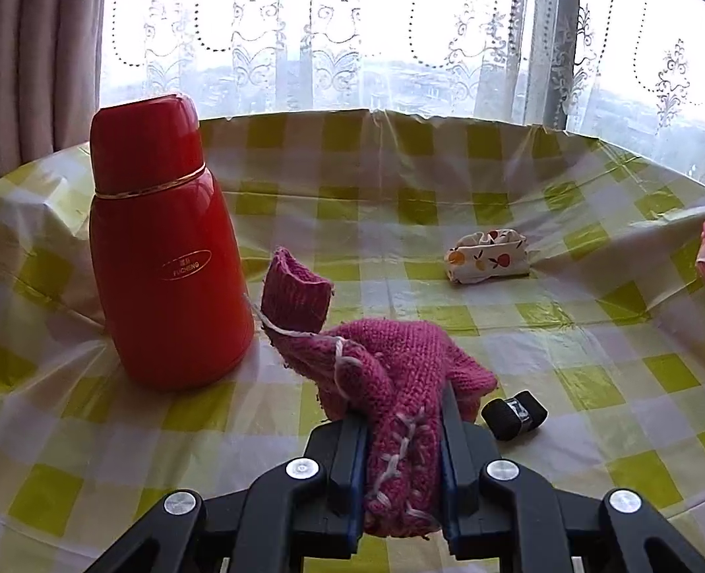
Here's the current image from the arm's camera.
Prompt: The spot at (479,492) and the spot at (210,240): distance?
Options: 6.6 inches | 10.5 inches
Response: 10.5 inches

Prompt: How far does the camera sit from the spot at (128,50)?
Options: 20.5 inches | 35.1 inches | 11.9 inches | 7.0 inches
Response: 20.5 inches

Prompt: Straight-line distance, the spot at (247,53) to the spot at (128,50)?
Options: 3.9 inches | 8.5 inches
Response: 8.5 inches

Prompt: Range to the spot at (479,492)?
Options: 0.9 inches | 2.9 inches | 1.6 inches | 5.2 inches
Response: 2.9 inches

Prompt: Between the spot at (70,254) and the spot at (316,303), how far is it?
Options: 14.1 inches | 23.8 inches
Response: 14.1 inches

Prompt: Where along the depth axis is the spot at (316,303), counting from the camera?
Options: 1.5 inches | 2.8 inches | 5.4 inches
Response: 5.4 inches

Prompt: What's the distance to the spot at (210,240) from the camera position?
Options: 11.5 inches | 18.9 inches
Response: 11.5 inches

